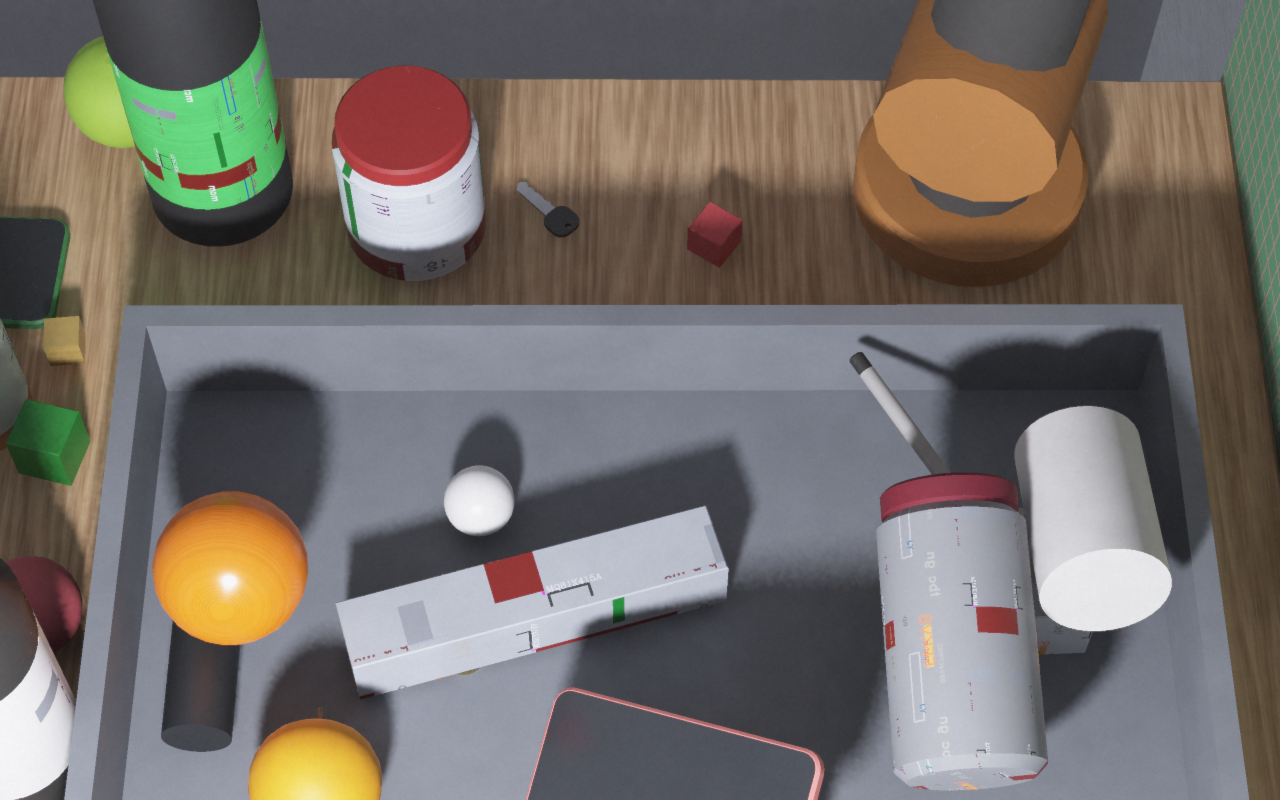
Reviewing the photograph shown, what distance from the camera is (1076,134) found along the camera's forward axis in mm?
1522

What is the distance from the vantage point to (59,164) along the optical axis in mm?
1549

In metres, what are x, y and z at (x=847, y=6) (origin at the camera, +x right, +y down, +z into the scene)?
(0.152, -0.289, 1.823)

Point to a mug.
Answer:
[1091, 519]

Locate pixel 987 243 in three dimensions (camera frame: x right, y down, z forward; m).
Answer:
(0.207, -0.093, 1.478)

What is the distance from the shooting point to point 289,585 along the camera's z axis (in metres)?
1.30

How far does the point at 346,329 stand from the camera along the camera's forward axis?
140.4 centimetres

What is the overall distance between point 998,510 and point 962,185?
23.6cm

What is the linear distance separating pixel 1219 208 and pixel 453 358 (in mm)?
486

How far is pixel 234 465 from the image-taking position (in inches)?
56.57

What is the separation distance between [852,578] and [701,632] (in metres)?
0.09

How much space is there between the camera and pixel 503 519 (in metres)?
1.39

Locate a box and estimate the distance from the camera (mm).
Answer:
[533,601], 1343 mm

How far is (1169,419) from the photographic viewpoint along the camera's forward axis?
138.0 centimetres

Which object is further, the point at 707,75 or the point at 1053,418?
the point at 707,75

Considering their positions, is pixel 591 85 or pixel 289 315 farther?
pixel 591 85

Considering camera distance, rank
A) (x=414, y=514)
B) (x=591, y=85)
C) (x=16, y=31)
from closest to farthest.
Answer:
(x=414, y=514) → (x=591, y=85) → (x=16, y=31)

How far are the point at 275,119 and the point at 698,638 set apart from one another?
1.305ft

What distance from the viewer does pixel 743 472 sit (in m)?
1.44
